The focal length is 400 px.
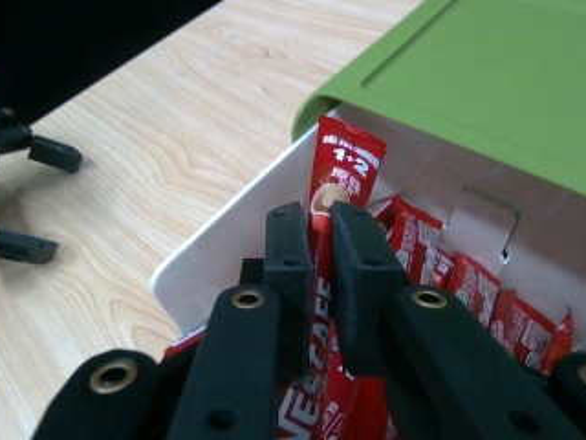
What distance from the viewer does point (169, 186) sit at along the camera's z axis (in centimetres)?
32.5

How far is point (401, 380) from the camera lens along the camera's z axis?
7.2 cm

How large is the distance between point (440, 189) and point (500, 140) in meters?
0.062

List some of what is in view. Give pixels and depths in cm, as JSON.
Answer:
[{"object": "white box", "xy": [207, 241], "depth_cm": 15.3}]

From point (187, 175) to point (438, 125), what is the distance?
23.3cm

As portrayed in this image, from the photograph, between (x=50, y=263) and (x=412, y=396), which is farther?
(x=50, y=263)

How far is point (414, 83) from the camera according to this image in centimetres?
16.4

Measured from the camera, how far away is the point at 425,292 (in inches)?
2.93

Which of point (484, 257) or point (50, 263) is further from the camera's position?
point (50, 263)

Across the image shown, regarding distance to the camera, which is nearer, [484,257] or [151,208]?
[484,257]

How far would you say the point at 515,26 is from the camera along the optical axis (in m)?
0.180

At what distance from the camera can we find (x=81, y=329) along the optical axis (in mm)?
258

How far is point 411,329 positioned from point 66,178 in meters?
0.363

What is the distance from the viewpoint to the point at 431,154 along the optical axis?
0.183 meters

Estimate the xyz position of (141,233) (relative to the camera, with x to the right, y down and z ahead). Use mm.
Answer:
(-115, 11, 299)

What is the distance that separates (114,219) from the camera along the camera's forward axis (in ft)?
1.022

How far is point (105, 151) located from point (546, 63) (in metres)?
0.342

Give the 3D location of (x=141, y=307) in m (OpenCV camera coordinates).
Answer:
(-0.101, 0.058, 0.262)
